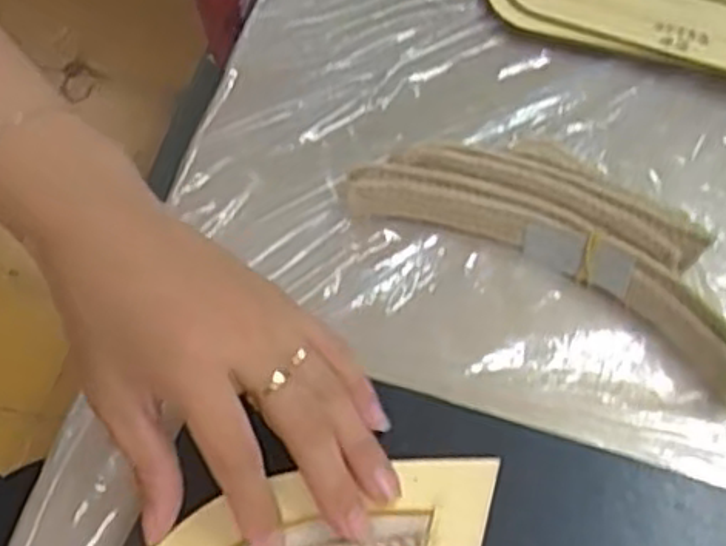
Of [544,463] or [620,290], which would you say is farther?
[620,290]

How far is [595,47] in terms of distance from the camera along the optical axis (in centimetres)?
51.5

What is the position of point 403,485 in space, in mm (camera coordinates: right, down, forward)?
(15, 81, 346)

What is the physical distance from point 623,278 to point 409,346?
10.3 cm

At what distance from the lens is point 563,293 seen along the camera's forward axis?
428mm

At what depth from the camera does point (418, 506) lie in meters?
0.342

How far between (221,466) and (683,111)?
316 mm

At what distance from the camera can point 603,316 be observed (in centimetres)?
42.2

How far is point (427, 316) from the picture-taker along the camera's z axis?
0.419 m

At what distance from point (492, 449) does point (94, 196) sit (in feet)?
0.587

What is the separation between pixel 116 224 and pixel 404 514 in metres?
0.152

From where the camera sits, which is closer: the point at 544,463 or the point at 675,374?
the point at 544,463

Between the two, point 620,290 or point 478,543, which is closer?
point 478,543

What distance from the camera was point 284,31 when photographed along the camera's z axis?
533mm

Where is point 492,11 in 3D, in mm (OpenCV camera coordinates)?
(72, -144, 528)

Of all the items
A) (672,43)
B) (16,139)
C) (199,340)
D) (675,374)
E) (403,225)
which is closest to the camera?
(199,340)

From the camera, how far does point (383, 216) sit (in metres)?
0.454

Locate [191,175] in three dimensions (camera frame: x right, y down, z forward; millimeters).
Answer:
(-86, -49, 474)

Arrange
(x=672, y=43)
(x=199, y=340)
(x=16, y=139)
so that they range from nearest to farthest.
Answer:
(x=199, y=340) < (x=16, y=139) < (x=672, y=43)

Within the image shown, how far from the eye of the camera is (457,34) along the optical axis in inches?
20.68

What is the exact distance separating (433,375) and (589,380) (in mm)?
68

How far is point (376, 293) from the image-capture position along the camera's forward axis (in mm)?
424
